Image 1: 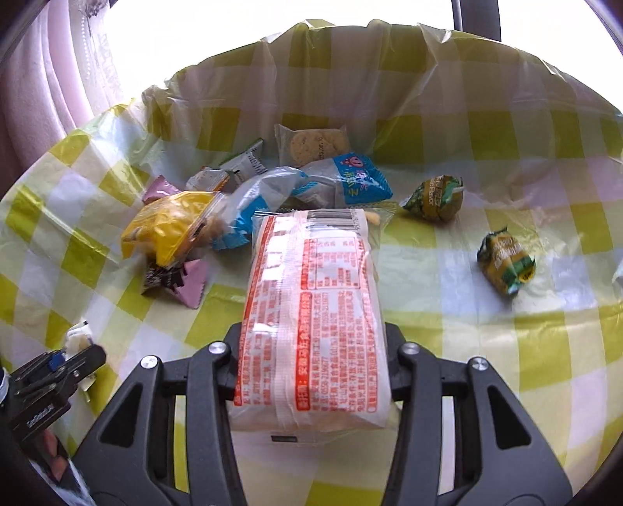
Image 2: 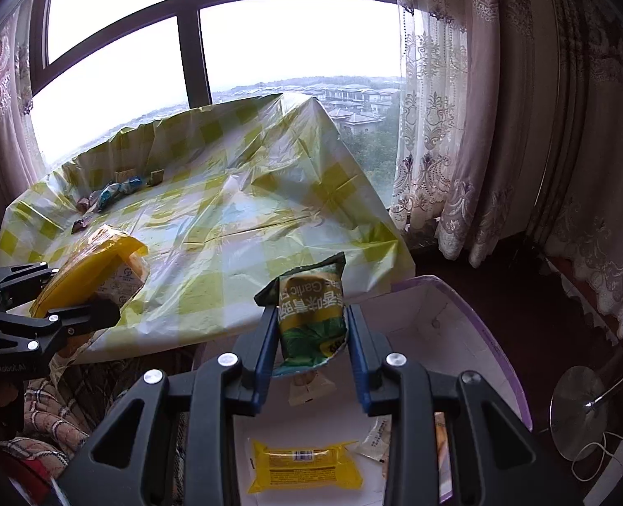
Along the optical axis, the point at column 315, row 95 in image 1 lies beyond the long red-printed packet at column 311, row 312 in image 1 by 14.3 centimeters.
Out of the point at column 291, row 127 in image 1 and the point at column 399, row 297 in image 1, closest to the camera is the point at column 399, row 297 in image 1.
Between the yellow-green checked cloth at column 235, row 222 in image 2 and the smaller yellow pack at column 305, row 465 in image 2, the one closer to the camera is the smaller yellow pack.
